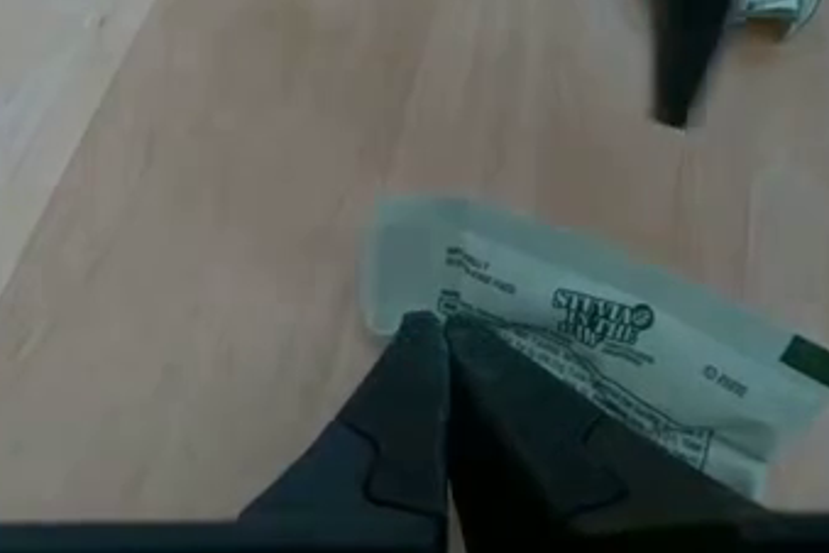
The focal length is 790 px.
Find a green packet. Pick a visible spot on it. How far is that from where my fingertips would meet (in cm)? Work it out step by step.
Where the fingertips would meet: at (434, 342), depth ≈ 11.0 cm
Green packet: at (715, 382), depth ≈ 10.1 cm
Ahead = object depth - fingertip depth = 10.1 - 11.0 = -0.9 cm
Right of the fingertips ≈ 3.5 cm
Down from the fingertips ≈ 0.4 cm
Total distance = √(ahead² + right² + down²) = √((-0.9)² + 3.5² + 0.4²) = 3.6 cm
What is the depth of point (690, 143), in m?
0.118
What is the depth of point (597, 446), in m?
0.068
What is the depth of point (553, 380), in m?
0.083
